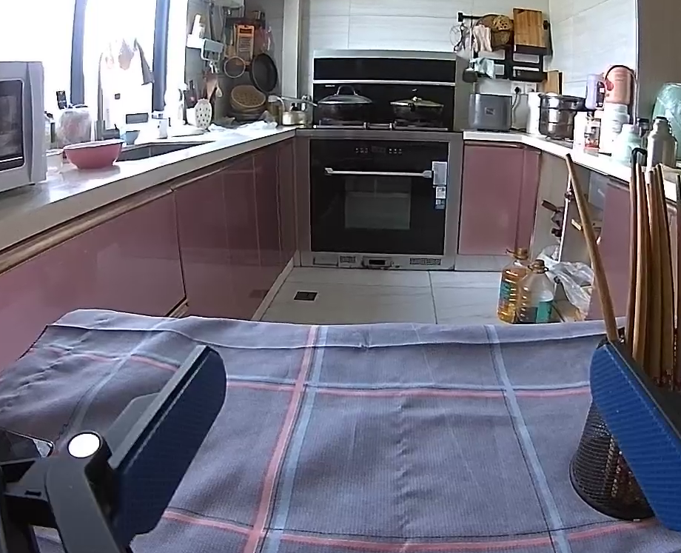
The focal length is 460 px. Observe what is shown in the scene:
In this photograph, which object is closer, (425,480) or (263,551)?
(263,551)

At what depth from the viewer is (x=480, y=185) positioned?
2356mm

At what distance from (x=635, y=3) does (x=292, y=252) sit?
7.134ft

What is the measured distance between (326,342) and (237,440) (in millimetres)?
150

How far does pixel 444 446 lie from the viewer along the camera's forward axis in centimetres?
30.1

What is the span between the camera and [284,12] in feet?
8.50

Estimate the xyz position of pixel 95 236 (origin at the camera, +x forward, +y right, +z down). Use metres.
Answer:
(0.800, -0.482, -0.062)

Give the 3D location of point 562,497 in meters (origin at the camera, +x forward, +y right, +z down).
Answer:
(0.242, 0.134, 0.147)

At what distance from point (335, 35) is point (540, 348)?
2.80 metres

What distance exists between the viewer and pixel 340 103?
244.9 cm

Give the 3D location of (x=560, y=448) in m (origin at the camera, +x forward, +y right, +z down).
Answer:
(0.284, 0.152, 0.129)

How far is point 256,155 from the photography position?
6.072 feet

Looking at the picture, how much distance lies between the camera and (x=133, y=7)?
1779mm

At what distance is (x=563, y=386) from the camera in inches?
13.85

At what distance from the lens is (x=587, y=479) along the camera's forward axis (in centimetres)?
23.6

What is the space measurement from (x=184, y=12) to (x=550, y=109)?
6.466ft

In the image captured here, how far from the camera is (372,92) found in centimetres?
256.0

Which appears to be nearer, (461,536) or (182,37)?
(461,536)

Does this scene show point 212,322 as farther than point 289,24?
No

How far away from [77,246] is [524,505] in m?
0.80

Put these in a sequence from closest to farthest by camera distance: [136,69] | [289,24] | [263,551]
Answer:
[263,551] → [136,69] → [289,24]

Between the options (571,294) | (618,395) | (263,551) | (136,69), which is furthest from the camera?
(571,294)

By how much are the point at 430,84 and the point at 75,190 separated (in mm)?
2312
